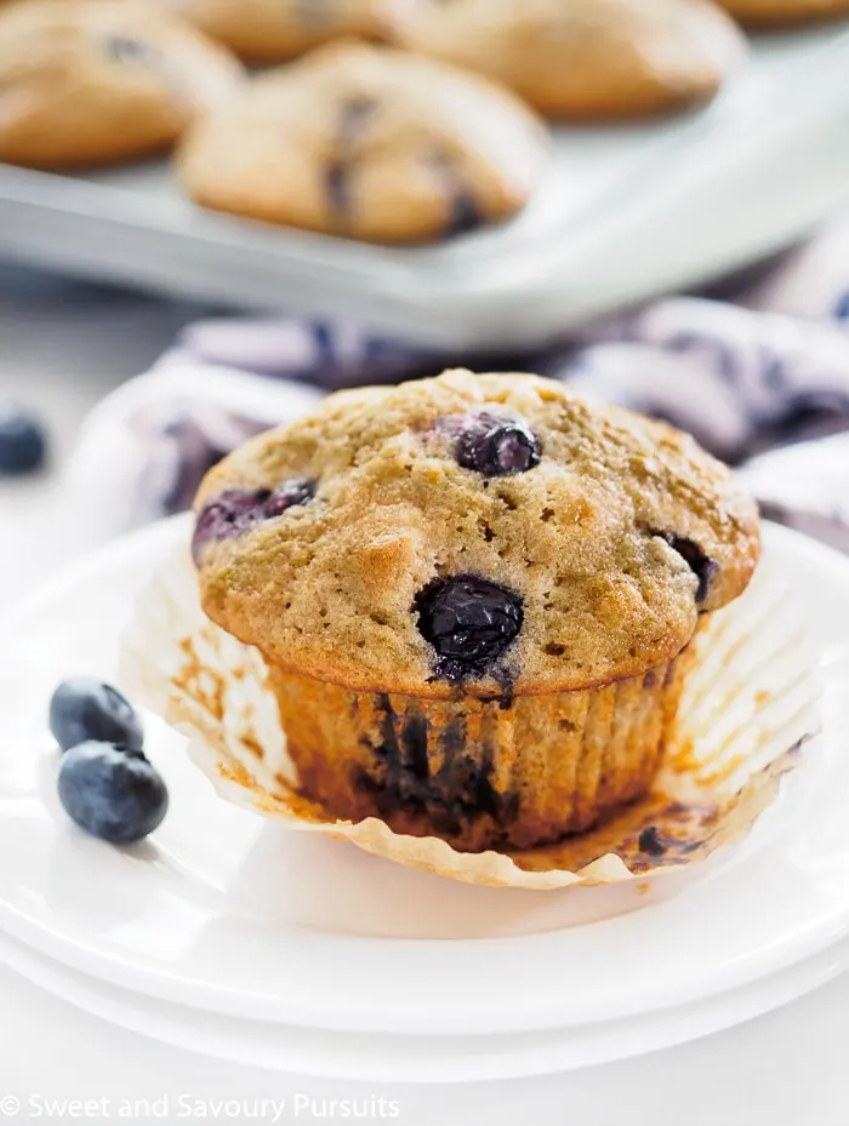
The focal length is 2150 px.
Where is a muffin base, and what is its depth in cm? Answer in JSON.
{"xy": [480, 754], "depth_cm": 29.8}
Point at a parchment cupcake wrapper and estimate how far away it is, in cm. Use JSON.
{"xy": [640, 841], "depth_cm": 29.8}
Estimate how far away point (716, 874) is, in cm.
28.0
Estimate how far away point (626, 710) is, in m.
0.301
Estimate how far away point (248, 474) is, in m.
0.310
